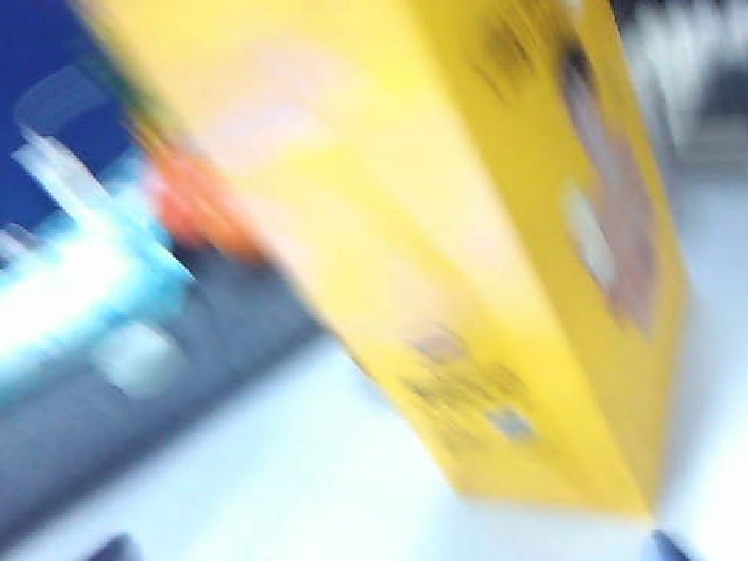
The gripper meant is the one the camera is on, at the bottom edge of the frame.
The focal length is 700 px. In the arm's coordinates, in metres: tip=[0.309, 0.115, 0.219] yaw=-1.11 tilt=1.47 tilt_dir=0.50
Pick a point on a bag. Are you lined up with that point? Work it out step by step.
Bag: at (465, 209)
Spot straight below the gripper: below the picture
Error right in the picture ≈ -0.001 m
Error up in the picture ≈ 0.119 m
Picture right, in the arm's axes = (cos(yaw), sin(yaw)) = (cos(-1.11), sin(-1.11)) = (0.445, -0.896)
Picture up, in the arm's axes = (-sin(yaw), cos(yaw)) = (0.896, 0.445)
Move = error right * picture right + error up * picture up = -0.001 * (0.445, -0.896) + 0.119 * (0.896, 0.445) = (0.106, 0.054) m
Goal = tip + move = (0.309, 0.115) + (0.106, 0.054) = (0.415, 0.169) m
Distance to move = sqrt(0.106^2 + 0.054^2) = 0.119 m
Lined up (within 0.02 m)? 0.119 >= 0.02, so no
